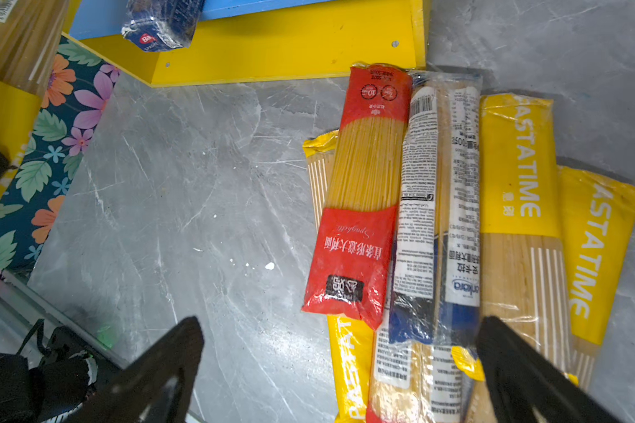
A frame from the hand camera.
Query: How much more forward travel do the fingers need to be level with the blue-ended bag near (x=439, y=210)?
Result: ~164 mm
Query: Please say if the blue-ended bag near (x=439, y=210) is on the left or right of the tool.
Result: Right
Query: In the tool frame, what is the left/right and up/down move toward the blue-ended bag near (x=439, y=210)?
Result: 100 mm to the right, 68 mm down
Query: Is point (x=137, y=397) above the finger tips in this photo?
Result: No
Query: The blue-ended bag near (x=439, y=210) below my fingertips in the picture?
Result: No
